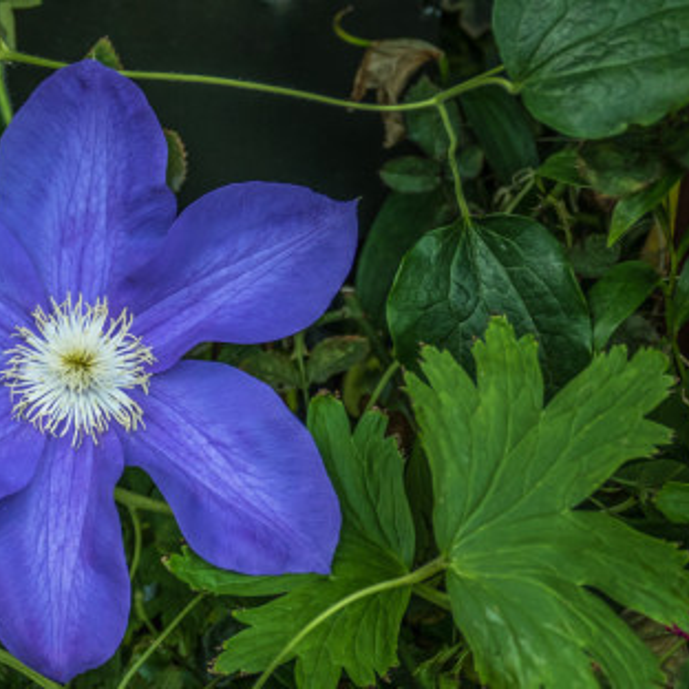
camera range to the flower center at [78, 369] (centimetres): 33
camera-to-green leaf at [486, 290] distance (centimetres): 35
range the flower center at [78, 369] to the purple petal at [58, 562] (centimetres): 4
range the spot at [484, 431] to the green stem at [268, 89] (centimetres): 10
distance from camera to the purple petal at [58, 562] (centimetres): 32
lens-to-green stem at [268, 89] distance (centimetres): 35
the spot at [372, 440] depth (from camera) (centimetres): 33
